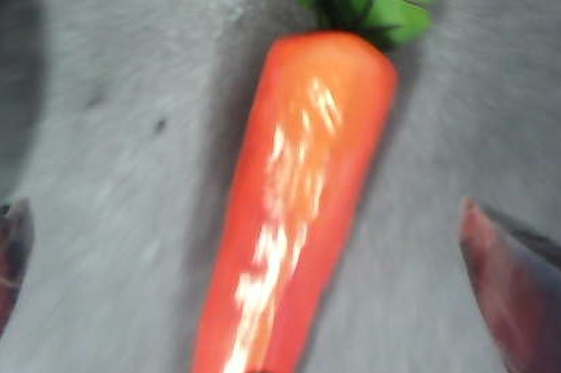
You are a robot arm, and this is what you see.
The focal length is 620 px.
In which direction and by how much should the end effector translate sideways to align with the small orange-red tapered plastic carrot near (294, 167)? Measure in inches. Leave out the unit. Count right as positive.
0.5
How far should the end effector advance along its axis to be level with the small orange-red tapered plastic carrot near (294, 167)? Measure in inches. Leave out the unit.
1.1
